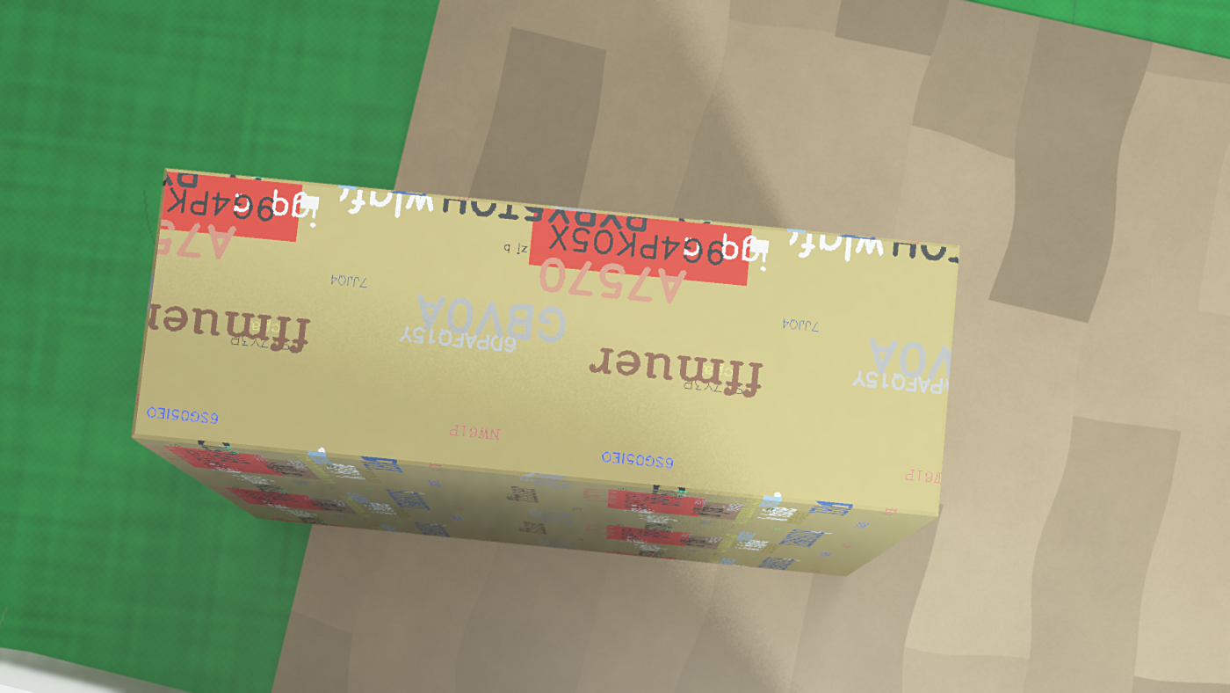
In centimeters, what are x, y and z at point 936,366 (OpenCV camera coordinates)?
(6.9, 0.4, 56.7)

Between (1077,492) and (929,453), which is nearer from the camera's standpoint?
(929,453)

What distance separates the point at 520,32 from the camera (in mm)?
794

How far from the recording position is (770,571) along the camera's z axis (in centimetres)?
77.1

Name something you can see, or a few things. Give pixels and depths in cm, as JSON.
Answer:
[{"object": "box", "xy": [547, 372], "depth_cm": 56.6}]

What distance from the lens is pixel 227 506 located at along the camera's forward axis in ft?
2.541

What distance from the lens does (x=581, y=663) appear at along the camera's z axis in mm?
767

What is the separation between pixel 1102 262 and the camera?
0.785m

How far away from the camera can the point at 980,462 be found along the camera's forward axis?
2.547ft

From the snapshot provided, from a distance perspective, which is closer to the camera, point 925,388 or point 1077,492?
point 925,388

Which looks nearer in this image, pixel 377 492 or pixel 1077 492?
pixel 377 492

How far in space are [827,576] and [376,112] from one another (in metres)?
0.191

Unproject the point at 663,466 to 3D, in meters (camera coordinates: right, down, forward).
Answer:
(0.010, 0.025, 0.563)

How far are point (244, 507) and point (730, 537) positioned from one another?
0.477ft

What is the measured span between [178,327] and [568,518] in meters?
0.134

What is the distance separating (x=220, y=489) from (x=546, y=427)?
0.474ft

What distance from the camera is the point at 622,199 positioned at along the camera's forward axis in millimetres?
787

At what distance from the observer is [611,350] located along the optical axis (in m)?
0.567
